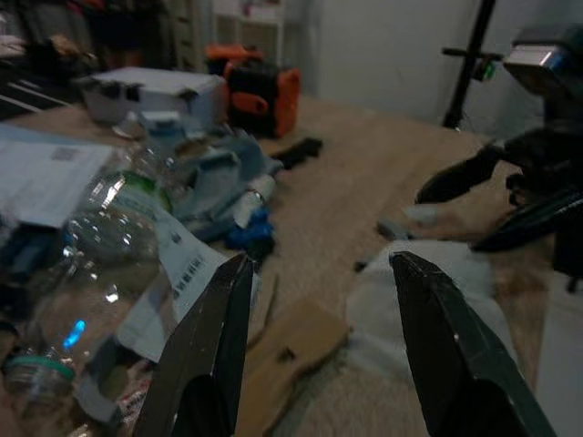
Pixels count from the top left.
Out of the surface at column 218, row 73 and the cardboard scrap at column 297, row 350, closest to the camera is the cardboard scrap at column 297, row 350.
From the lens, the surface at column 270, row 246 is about 29.4 cm away.
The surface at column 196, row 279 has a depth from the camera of 22.5 cm.
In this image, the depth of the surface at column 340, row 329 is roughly 23.0 cm.
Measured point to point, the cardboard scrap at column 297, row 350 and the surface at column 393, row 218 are 17.2 cm apart.
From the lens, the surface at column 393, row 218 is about 34.2 cm away.
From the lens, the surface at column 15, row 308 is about 22.8 cm away.
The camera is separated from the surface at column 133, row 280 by 23.4 cm.
